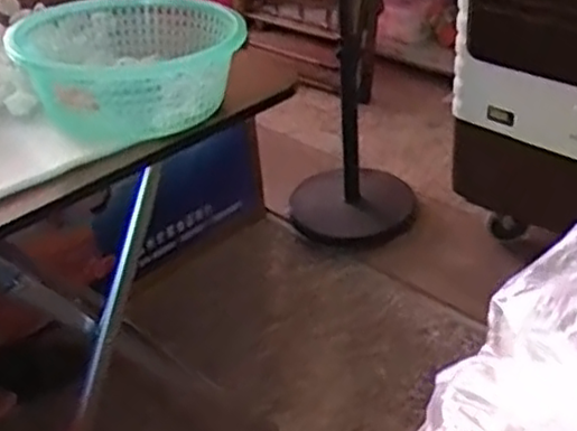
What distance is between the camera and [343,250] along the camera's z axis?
5.552 ft

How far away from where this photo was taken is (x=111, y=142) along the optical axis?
29.74 inches

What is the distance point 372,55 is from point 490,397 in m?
2.054

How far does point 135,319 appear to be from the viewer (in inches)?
59.73

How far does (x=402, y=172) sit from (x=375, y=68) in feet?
1.735

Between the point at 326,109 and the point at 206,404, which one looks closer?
the point at 206,404

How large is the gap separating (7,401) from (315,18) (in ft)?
4.957

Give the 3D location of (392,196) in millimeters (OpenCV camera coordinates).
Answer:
(240, -44, 1768)

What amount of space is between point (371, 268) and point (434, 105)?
0.724 metres

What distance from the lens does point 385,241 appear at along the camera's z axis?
1.707 m

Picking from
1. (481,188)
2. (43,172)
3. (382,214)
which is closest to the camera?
(43,172)

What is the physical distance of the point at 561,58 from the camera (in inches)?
54.81

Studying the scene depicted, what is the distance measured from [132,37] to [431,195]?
3.256 feet

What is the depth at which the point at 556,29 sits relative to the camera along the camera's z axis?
1376mm

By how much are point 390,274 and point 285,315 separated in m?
0.242

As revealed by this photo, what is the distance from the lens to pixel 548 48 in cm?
139.1

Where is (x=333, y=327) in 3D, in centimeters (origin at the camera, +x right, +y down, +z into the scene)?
(9.0, 22.6, 154.6)

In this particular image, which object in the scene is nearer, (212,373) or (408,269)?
(212,373)

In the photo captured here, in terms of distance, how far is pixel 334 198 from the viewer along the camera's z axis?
1.781 meters

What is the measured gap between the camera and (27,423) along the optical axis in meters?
1.396

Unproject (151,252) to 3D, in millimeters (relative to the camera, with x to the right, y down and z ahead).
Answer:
(-284, 77, 1597)

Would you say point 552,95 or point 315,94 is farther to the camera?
point 315,94

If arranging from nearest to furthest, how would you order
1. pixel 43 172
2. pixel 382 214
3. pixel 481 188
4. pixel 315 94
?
pixel 43 172, pixel 481 188, pixel 382 214, pixel 315 94
